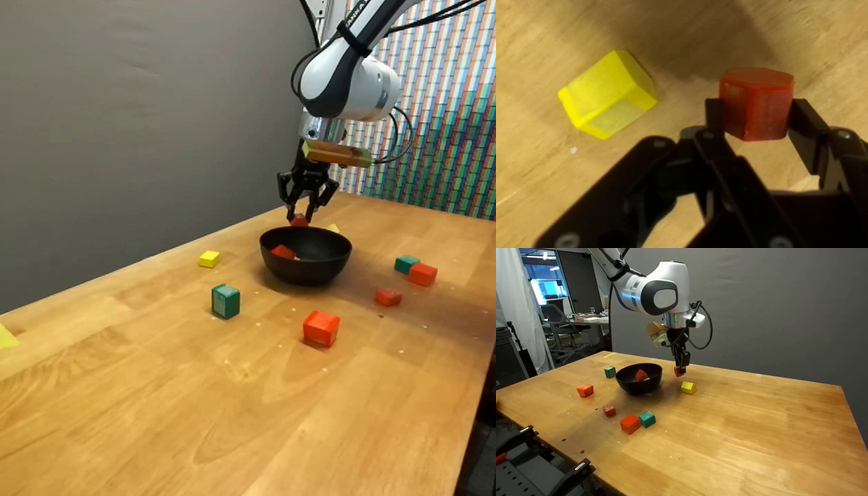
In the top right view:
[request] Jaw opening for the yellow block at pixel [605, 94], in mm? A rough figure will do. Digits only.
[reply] 51
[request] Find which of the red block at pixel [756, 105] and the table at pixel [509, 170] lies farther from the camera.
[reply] table
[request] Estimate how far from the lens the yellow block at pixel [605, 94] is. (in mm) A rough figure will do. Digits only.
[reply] 169
